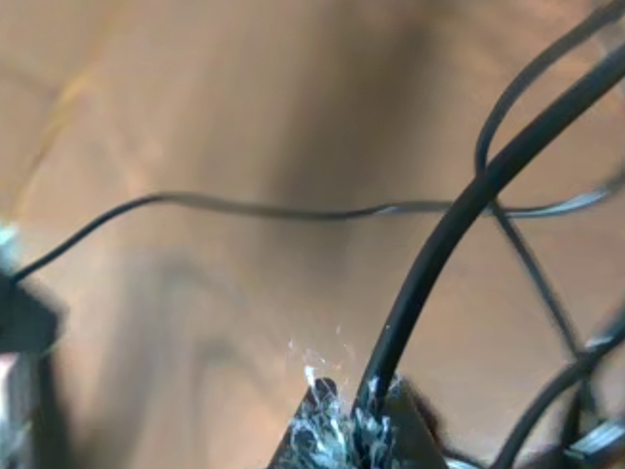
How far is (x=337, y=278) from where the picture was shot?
305 millimetres

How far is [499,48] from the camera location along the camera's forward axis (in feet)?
0.878

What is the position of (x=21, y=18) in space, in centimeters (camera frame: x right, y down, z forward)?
(-36.7, -27.4, 79.1)

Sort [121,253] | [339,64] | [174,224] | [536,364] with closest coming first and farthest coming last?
[536,364]
[339,64]
[174,224]
[121,253]

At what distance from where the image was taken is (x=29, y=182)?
0.902m

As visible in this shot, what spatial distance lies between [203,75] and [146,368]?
24.6cm

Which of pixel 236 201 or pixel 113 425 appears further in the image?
pixel 113 425

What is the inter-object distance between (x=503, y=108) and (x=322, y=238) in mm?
116

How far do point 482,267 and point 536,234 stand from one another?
2.5 cm

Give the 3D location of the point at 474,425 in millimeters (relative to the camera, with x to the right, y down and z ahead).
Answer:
(58, 68, 219)

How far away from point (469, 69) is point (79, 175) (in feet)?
1.816

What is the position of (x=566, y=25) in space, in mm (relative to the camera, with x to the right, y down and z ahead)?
(103, -84, 243)

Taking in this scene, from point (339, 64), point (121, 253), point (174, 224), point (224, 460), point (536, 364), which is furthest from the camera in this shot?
point (121, 253)

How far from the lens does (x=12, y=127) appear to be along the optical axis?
0.855 metres

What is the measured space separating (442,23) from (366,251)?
0.120 metres

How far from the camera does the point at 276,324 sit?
0.331m

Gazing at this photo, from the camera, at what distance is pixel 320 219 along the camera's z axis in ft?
1.090

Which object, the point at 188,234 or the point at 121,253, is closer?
the point at 188,234

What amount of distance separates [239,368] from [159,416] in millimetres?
87

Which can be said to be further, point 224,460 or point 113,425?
point 113,425

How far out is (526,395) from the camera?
20.8 cm

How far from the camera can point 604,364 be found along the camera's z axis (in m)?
0.190

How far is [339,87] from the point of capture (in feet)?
1.176
